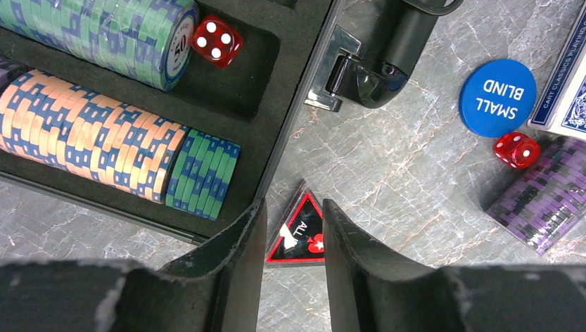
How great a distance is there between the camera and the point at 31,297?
3.2 centimetres

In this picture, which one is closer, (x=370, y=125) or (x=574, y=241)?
(x=370, y=125)

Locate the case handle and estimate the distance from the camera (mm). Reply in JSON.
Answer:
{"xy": [390, 54], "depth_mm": 161}

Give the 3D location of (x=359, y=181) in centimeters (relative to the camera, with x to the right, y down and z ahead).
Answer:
(4.5, 1.0, 20.5)

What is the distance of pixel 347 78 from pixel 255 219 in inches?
3.13

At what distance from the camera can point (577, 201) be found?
171 mm

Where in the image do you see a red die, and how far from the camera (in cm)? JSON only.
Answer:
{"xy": [216, 41], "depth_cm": 13.5}

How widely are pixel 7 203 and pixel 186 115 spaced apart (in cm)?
15.9

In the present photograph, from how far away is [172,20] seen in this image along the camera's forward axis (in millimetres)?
113

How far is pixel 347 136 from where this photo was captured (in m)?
0.196

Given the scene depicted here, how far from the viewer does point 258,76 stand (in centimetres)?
15.5

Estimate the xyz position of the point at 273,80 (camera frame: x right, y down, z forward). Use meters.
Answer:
(-0.009, -0.038, 0.135)

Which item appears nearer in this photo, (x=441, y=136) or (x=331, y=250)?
(x=331, y=250)

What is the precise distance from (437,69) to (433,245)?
12.3 cm

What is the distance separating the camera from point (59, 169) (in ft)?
0.471

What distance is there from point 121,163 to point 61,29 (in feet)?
0.174

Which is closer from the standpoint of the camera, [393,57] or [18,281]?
[18,281]

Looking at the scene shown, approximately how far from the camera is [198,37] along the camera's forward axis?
0.133 m

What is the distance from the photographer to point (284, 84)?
5.33 inches
